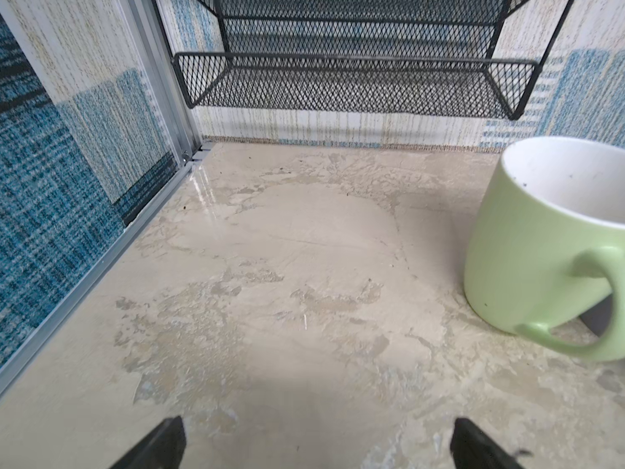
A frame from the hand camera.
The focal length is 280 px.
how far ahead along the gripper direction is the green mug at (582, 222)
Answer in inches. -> About 2 inches.
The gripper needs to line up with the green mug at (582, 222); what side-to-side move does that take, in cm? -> Around 12 centimeters right.
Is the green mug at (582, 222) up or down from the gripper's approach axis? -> Go up.
